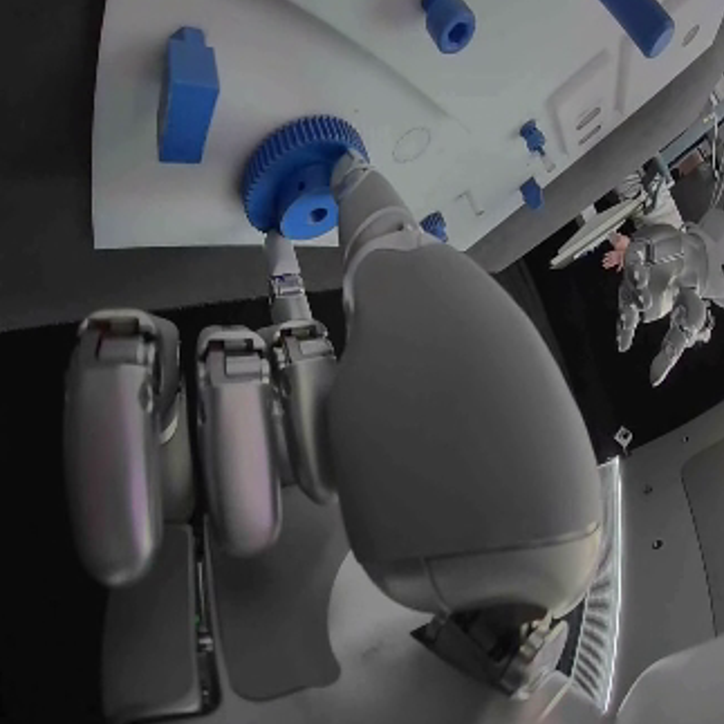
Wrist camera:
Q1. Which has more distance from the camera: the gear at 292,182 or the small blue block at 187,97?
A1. The gear is farther.

